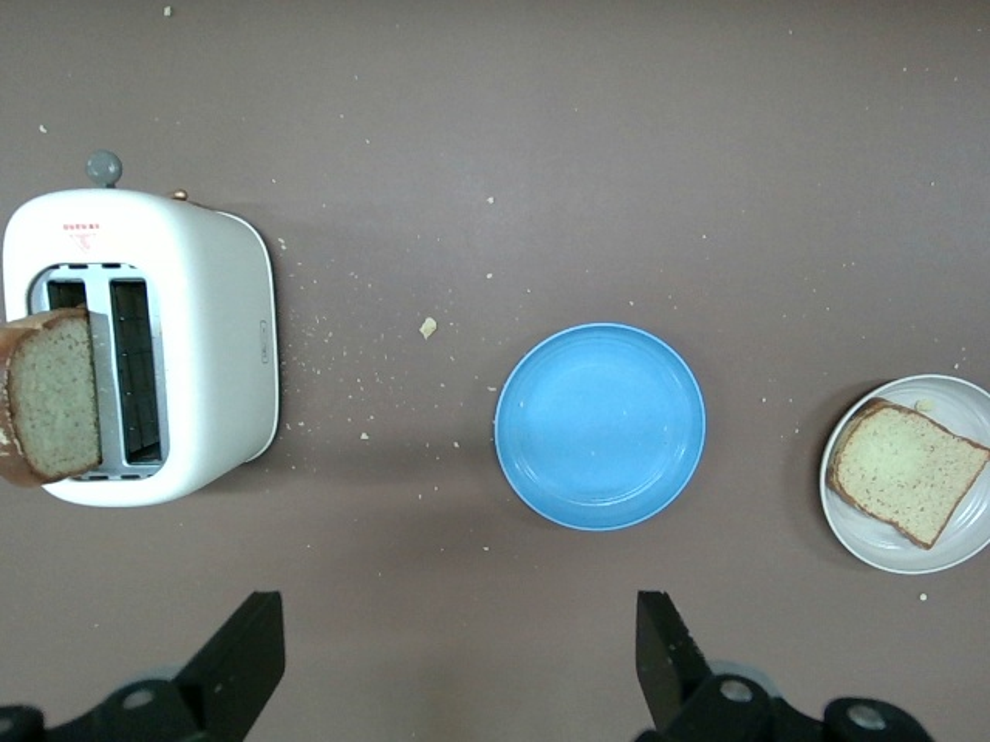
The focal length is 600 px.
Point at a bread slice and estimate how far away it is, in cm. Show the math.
Location: (902, 467)
Opposite edges: (872, 515), (931, 420)
Size in the image = √((931 − 872)² + (515 − 420)²) = 112 px
Physical size ≈ 10.7 cm
Distance = focal length × physical size / size in the image = 600 × 10.7 / 112 = 57.3 cm
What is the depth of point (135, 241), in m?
0.397
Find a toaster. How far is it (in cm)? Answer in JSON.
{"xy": [170, 274], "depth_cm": 40.2}
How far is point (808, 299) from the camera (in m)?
0.577
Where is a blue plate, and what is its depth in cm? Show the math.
Location: (599, 416)
Opposite edges: (495, 426), (704, 426)
Size in the image = 704 − 495 = 209 px
Physical size ≈ 19.8 cm
Distance = focal length × physical size / size in the image = 600 × 19.8 / 209 = 56.8 cm
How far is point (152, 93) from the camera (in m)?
0.537
